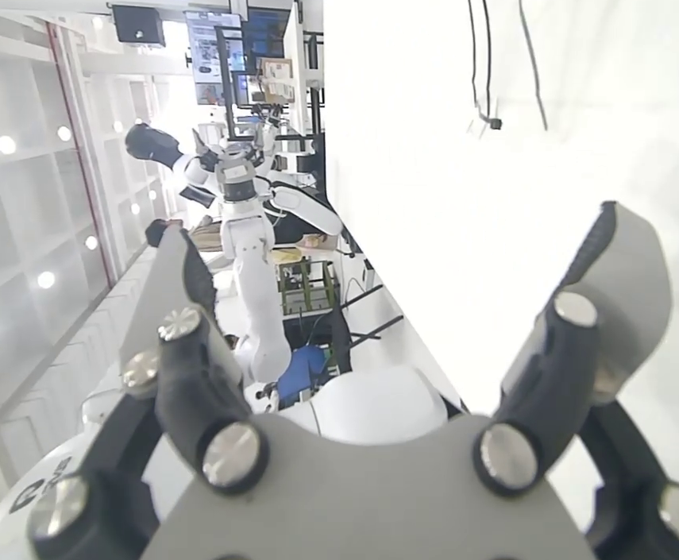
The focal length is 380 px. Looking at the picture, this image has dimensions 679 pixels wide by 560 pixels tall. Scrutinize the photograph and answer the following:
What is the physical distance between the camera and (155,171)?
621.3 cm

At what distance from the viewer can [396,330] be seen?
2626 millimetres

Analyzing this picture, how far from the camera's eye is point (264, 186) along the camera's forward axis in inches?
30.07

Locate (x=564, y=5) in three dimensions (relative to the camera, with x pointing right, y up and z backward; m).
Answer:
(0.109, 0.132, -0.138)

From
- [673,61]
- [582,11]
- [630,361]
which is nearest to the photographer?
[630,361]

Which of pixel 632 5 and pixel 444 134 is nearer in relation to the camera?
pixel 632 5

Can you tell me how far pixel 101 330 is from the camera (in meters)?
5.916

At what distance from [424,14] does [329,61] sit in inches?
18.64

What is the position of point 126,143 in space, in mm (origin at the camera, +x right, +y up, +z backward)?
(-1086, 727, -1885)

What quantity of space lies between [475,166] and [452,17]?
0.118 metres

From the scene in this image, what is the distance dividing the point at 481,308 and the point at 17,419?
22.670ft

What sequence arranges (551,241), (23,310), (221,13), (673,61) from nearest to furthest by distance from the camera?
(673,61)
(551,241)
(221,13)
(23,310)

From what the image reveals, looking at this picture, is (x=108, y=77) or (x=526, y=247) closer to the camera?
(x=526, y=247)

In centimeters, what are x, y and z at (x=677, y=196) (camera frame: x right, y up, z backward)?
(12.7, 3.1, -11.5)

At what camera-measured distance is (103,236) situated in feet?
20.063

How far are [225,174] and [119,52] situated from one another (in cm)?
653.9

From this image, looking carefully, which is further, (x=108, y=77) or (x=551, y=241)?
(x=108, y=77)

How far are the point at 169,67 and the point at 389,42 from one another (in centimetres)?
652.3

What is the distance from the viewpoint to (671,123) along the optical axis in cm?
11.0

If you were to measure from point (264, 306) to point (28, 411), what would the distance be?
625.8cm

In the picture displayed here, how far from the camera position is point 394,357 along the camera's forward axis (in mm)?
2780

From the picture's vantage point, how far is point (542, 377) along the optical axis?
0.066m

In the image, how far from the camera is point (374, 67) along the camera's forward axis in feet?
1.362
